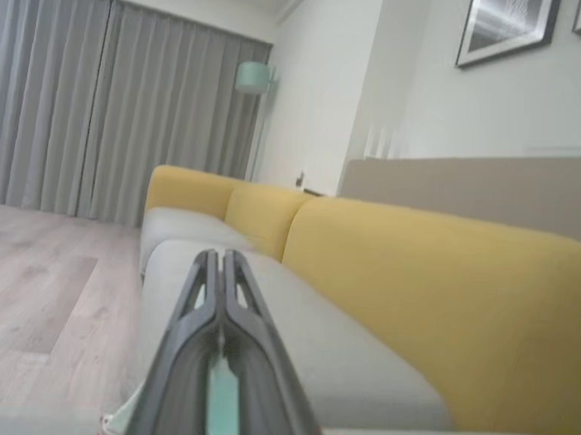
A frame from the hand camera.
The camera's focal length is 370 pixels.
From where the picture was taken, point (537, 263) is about 0.75 m away.
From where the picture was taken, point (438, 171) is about 1.44 m away.
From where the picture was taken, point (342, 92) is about 2.18 m away.
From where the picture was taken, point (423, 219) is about 1.06 m away.
